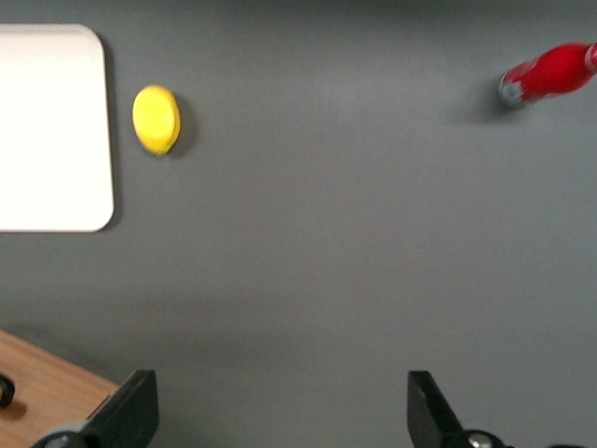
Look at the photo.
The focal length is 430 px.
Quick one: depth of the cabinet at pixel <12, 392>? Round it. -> 51 centimetres
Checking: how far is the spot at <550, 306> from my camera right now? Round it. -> 61 centimetres
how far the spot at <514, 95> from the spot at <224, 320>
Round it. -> 50 centimetres
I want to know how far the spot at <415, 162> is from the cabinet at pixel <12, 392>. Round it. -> 59 centimetres
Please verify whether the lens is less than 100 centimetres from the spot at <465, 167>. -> yes
